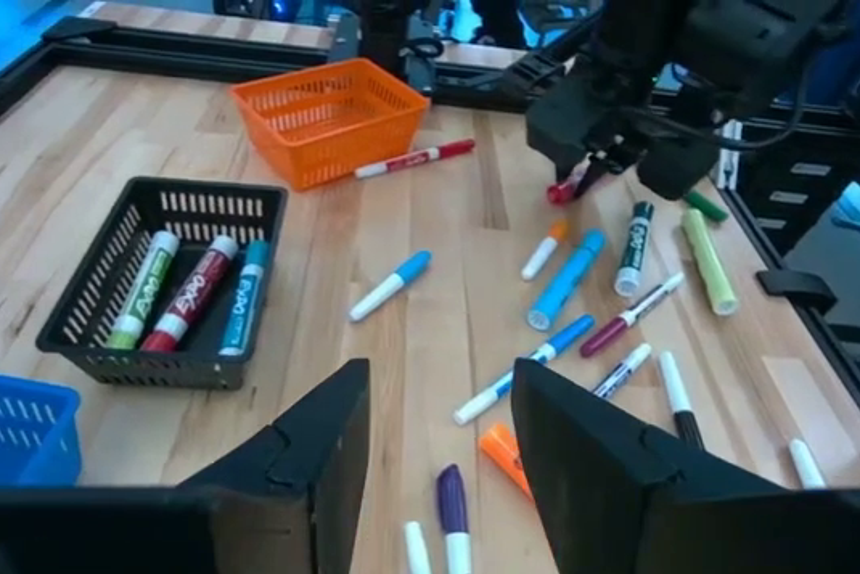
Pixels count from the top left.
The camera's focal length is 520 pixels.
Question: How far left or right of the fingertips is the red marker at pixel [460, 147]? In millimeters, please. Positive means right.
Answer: 51

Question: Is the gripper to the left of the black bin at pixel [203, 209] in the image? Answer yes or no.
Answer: no

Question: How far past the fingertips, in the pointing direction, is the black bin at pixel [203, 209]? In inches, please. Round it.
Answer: 11

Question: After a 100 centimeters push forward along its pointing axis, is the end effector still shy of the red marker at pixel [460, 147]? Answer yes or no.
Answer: no

